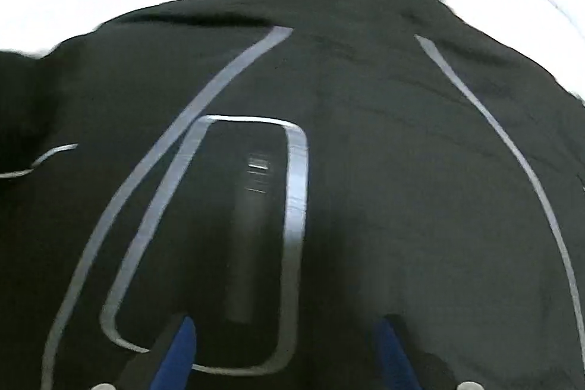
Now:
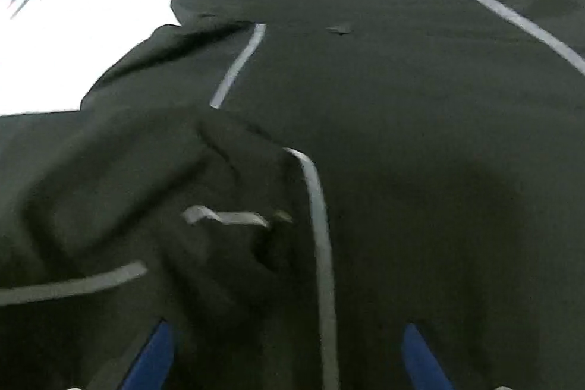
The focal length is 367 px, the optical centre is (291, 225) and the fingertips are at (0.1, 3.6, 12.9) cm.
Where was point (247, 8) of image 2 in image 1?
[275, 11]
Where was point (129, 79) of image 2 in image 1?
[154, 26]
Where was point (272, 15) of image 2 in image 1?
[292, 25]
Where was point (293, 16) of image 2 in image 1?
[308, 32]
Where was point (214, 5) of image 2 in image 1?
out of view
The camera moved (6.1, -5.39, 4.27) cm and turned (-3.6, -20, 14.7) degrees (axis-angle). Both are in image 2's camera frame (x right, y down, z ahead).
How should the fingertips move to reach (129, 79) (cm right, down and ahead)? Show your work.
In image 1: (154, 26)
Lens distortion: too large to triangulate
Depth by eye ≈ 25.4 cm
Right of the camera ≈ -12.9 cm
Down from the camera ≈ -11.6 cm
From the fingertips = (right, down, depth) - fingertips = (-12.9, -11.6, 25.4) - (0.1, 3.6, 12.9) = (-13.0, -15.2, 12.5) cm
Between the fingers? no
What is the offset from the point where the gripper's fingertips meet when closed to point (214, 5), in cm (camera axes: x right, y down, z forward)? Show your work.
In image 1: out of view, so can't triangulate
Depth by eye ≈ 22.9 cm
Right of the camera ≈ -5.6 cm
Down from the camera ≈ -16.1 cm
From the fingertips = (right, down, depth) - fingertips = (-5.6, -16.1, 22.9) - (0.1, 3.6, 12.9) = (-5.7, -19.7, 10.0) cm
Between the fingers? no
